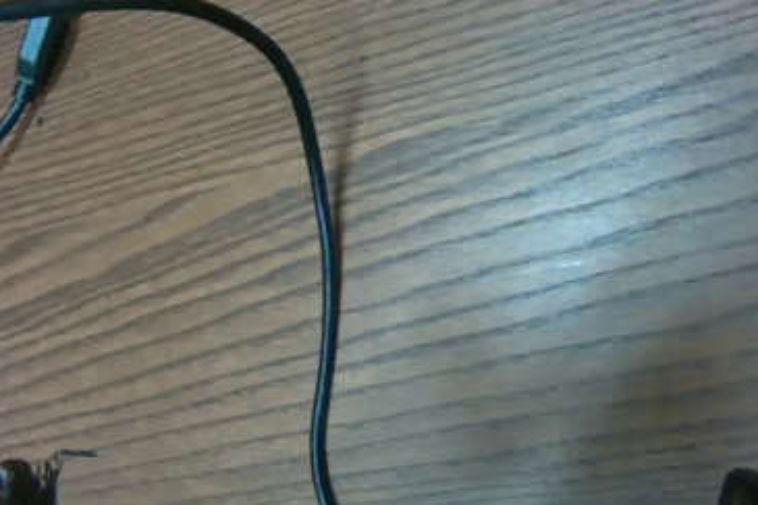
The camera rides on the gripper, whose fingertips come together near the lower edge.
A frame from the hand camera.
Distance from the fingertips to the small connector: 24.1 centimetres.
